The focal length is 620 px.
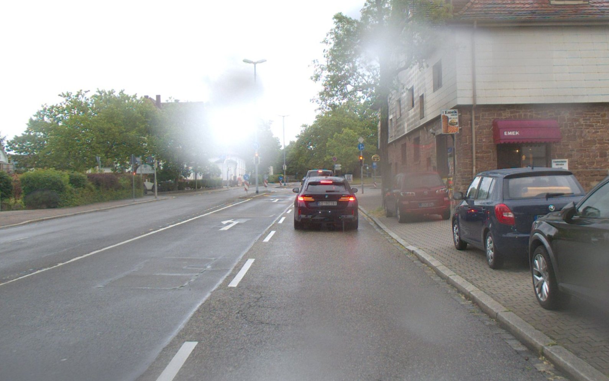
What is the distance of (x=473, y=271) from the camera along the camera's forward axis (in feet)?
30.2

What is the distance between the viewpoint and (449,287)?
8.55 m

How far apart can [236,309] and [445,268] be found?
405cm

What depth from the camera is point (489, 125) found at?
23.3m

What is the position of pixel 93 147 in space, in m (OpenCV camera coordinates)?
(-23.34, -4.49, 69.54)

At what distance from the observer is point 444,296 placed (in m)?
7.93

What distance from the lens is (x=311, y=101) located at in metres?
26.4

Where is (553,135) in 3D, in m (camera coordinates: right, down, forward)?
(9.25, -1.95, 22.57)

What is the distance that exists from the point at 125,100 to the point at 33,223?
52.2m

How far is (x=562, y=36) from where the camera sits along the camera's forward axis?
75.7 ft

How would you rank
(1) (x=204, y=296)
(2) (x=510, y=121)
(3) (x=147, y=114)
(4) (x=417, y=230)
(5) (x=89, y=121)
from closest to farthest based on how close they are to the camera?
(1) (x=204, y=296)
(4) (x=417, y=230)
(2) (x=510, y=121)
(5) (x=89, y=121)
(3) (x=147, y=114)

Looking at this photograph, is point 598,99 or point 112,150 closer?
point 598,99

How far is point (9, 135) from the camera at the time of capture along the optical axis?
60289 mm

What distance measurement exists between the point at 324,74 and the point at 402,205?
877cm

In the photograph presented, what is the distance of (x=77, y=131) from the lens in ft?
229

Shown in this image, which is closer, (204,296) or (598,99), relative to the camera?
(204,296)

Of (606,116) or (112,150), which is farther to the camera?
(112,150)

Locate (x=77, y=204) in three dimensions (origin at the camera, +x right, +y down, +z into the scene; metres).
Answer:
(-13.48, 0.78, 37.41)

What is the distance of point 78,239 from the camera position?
52.7 feet

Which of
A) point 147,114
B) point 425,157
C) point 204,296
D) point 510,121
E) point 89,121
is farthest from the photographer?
point 147,114

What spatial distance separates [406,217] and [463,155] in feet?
18.4

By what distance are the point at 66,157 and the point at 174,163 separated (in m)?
12.0

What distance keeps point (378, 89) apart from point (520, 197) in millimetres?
14145
